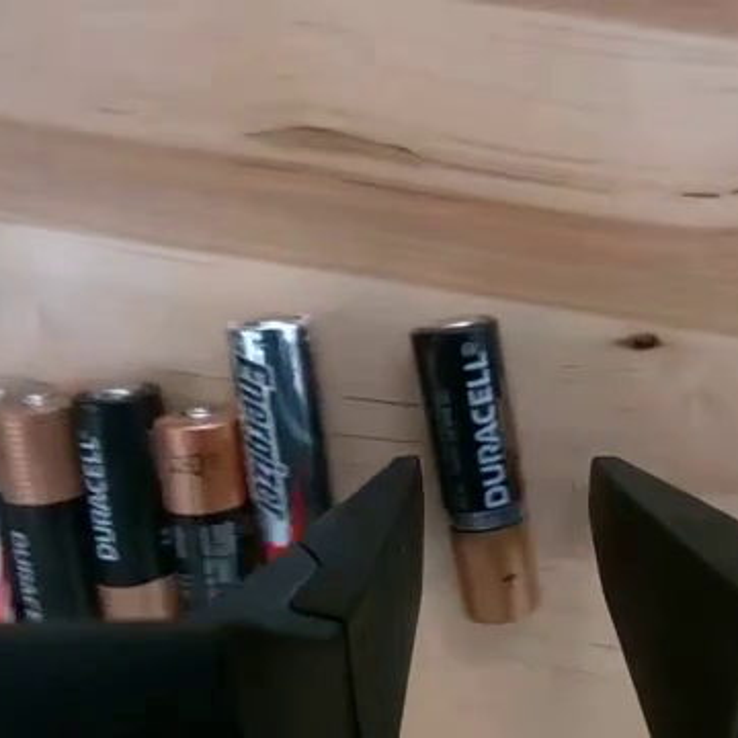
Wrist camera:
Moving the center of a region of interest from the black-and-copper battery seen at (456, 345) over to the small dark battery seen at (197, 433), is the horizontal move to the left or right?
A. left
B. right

A

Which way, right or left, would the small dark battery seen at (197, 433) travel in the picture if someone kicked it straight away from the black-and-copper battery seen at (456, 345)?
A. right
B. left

B

